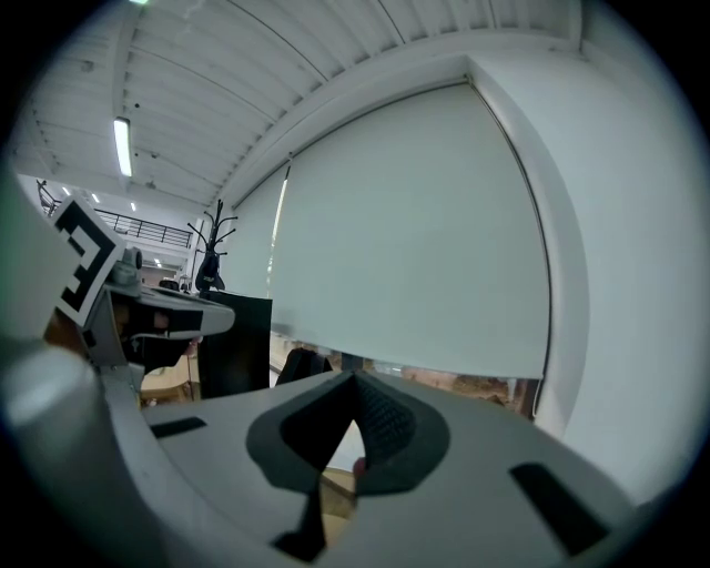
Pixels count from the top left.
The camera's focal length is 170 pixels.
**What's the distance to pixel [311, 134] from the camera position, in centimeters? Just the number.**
119.2

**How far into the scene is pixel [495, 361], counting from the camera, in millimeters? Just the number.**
481

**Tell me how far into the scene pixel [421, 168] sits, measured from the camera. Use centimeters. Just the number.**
71.8

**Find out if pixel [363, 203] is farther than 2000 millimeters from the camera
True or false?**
false

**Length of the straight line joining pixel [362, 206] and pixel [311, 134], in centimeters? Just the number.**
108.6

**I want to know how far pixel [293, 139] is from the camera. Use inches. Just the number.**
48.9

